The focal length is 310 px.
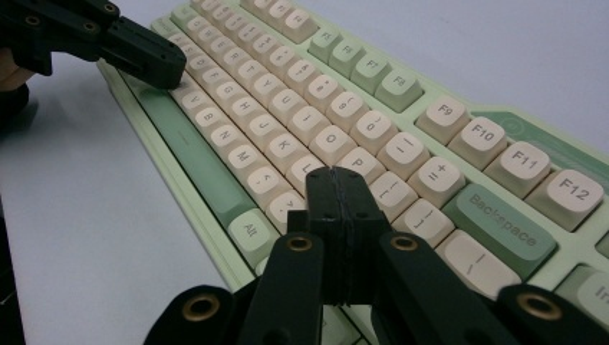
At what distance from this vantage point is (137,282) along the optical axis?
0.159m

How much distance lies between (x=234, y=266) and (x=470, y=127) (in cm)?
11.8

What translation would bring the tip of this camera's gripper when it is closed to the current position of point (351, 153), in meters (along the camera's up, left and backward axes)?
(0.015, -0.013, -0.033)

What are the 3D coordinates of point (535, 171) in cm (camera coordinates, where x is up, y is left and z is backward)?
(0.0, -8.9, -12.0)

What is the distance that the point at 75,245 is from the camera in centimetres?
17.6

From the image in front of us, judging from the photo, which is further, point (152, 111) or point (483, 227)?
point (152, 111)

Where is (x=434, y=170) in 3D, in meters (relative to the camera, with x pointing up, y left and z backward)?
(0.001, -0.055, -0.131)

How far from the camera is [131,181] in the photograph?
196mm

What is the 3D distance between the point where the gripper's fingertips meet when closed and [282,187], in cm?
3.6

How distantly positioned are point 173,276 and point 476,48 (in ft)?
0.789

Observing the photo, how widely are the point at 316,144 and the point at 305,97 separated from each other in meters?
0.035

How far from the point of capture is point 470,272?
0.362 ft

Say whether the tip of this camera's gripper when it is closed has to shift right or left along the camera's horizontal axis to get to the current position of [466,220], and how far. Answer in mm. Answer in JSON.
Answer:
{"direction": "right", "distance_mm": 54}

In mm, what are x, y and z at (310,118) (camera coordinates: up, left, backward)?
(28, -4, -161)

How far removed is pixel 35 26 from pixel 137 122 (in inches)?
2.54

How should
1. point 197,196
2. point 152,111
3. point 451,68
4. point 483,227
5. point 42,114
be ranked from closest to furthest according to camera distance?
1. point 483,227
2. point 197,196
3. point 152,111
4. point 451,68
5. point 42,114

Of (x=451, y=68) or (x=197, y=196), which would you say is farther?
(x=451, y=68)

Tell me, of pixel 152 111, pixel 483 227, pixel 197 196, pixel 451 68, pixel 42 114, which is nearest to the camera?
pixel 483 227

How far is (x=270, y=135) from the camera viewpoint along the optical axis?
0.530 ft

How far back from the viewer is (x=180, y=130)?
6.86 inches

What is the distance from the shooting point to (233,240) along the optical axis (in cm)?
13.7

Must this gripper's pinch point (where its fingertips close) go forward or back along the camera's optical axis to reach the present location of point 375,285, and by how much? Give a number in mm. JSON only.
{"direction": "back", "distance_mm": 41}

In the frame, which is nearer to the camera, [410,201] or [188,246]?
[410,201]

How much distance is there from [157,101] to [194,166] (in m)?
0.062

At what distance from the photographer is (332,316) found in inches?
4.32

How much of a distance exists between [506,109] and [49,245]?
0.840 ft

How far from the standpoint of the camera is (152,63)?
0.170 meters
